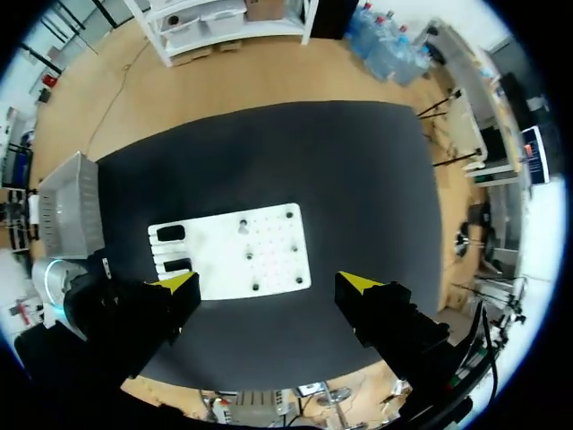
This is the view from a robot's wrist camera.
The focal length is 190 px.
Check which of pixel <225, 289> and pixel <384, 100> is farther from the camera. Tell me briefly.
Probably pixel <384, 100>.
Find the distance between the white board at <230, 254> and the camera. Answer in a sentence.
The white board at <230, 254> sits about 323 millimeters away.
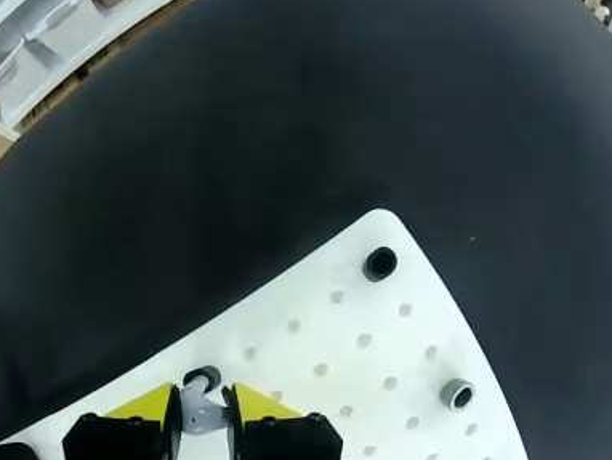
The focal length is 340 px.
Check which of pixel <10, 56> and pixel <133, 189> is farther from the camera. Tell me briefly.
Probably pixel <10, 56>.
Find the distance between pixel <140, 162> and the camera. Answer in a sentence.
Pixel <140, 162> sits about 159 millimeters away.
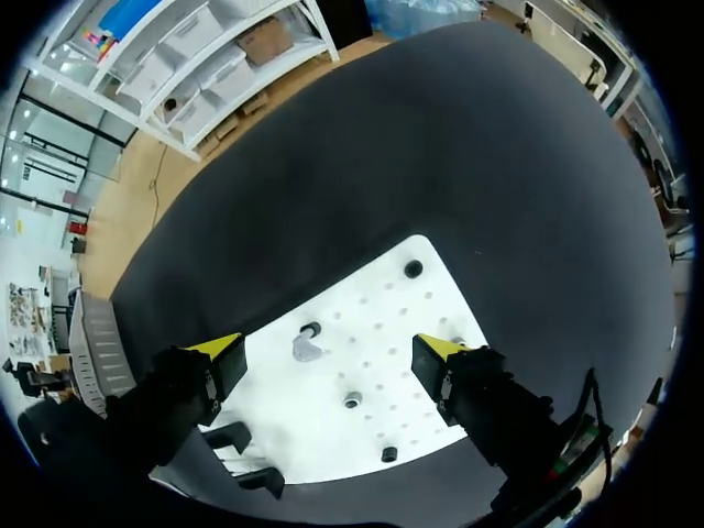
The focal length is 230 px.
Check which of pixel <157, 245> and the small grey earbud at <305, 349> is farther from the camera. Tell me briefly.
Probably pixel <157, 245>.
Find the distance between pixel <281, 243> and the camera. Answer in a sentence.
Pixel <281, 243> sits about 184 millimeters away.
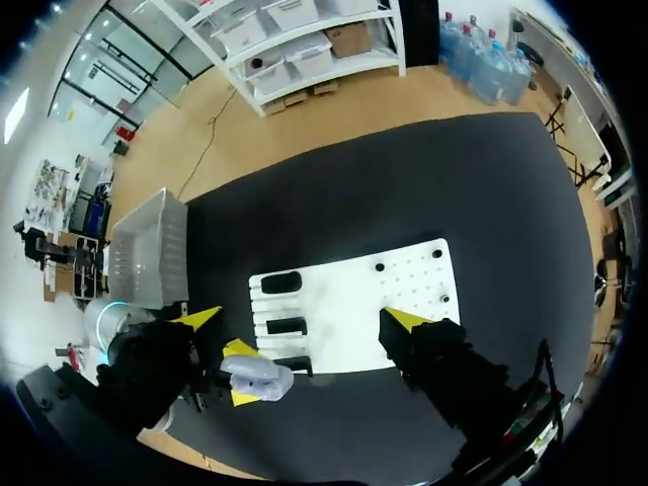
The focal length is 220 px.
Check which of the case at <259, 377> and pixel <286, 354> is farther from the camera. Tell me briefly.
Probably pixel <286, 354>.
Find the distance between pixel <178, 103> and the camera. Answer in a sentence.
Pixel <178, 103> sits about 2254 millimeters away.
